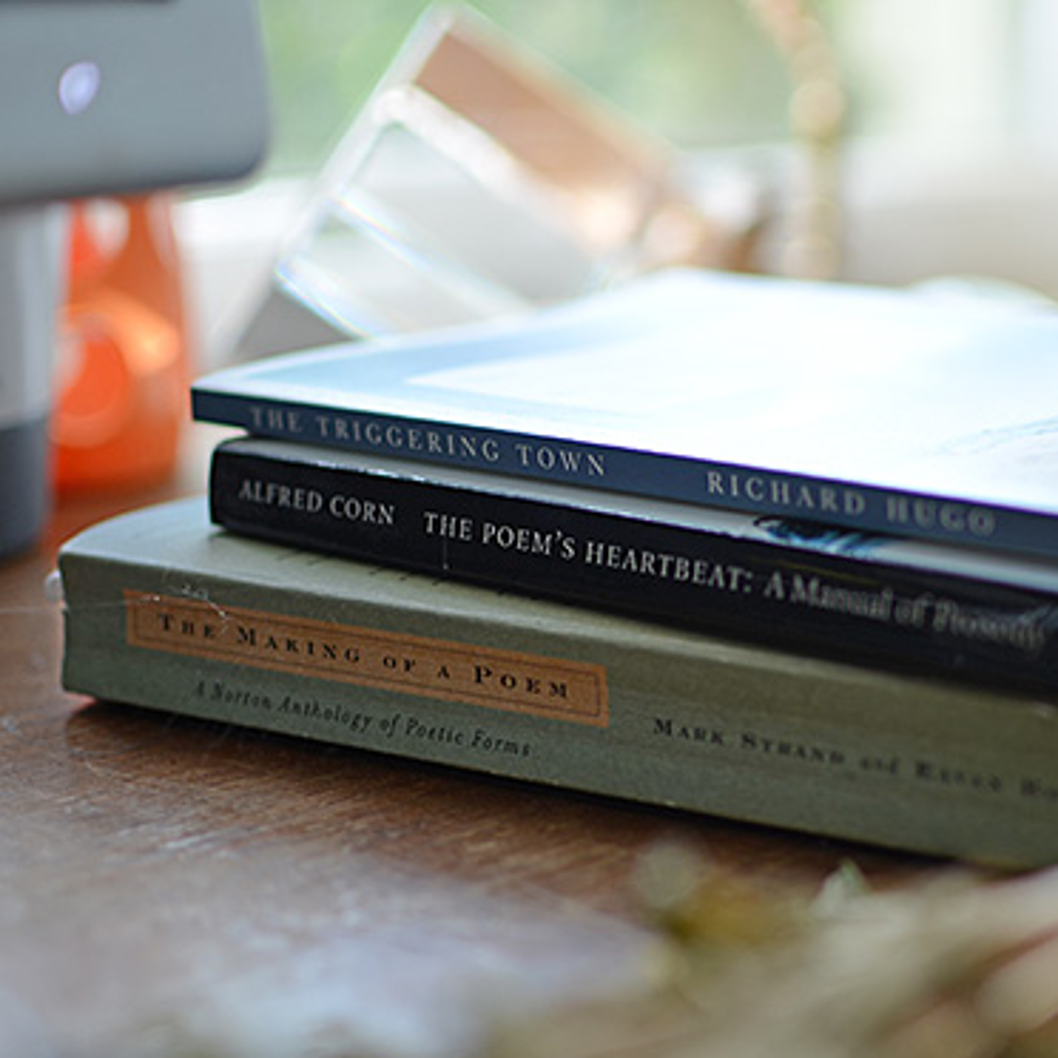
1. I want to know how far the top book at pixel (965,419) is from the stack of books at pixel (834,556).
A. 2.1 inches
B. 4.1 inches
A.
2. Tell which is farther away: the green book cover or the orange object.
A. the orange object
B. the green book cover
A.
3. What's the depth to the stack of books?
A. 18.1 inches
B. 5.1 inches
C. 9.6 inches
A.
